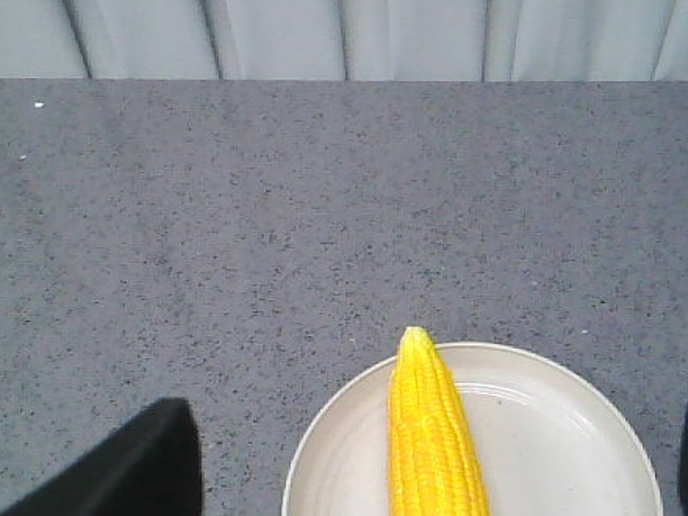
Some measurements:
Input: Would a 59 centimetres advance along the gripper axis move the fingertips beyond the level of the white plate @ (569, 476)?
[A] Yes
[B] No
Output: A
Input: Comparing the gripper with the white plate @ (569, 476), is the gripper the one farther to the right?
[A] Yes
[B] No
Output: B
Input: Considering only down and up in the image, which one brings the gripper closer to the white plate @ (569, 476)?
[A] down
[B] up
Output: A
